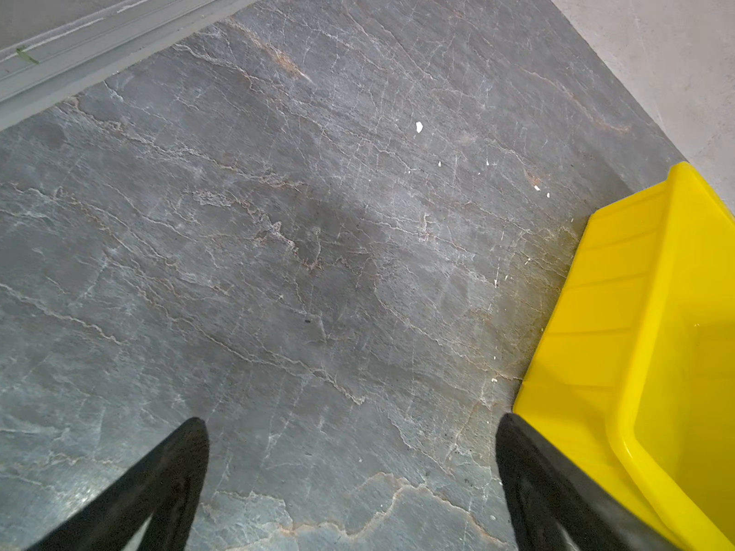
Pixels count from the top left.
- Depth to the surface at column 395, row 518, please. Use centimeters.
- 17.9 centimeters
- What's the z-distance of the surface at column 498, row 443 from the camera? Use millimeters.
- 99 millimeters
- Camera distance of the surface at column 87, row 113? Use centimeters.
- 16.4 centimeters
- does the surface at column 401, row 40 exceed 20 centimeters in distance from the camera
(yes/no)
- yes
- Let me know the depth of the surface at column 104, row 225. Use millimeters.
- 155 millimeters
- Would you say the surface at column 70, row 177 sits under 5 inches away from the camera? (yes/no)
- no
